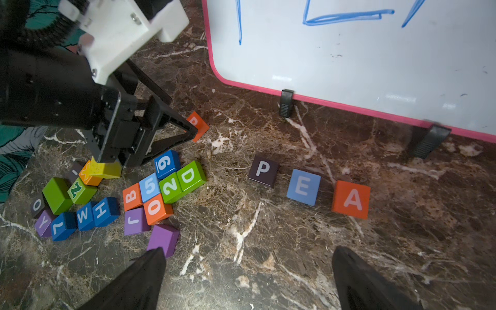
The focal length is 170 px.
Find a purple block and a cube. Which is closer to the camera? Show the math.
Purple block: pixel (164, 237), depth: about 21.6 cm
Cube: pixel (55, 194), depth: about 28.9 cm
Compare the depths: 21.6 < 28.9
Closer: purple block
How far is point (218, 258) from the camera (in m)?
0.207
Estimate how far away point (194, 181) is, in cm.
22.4
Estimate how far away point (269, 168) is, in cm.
20.2
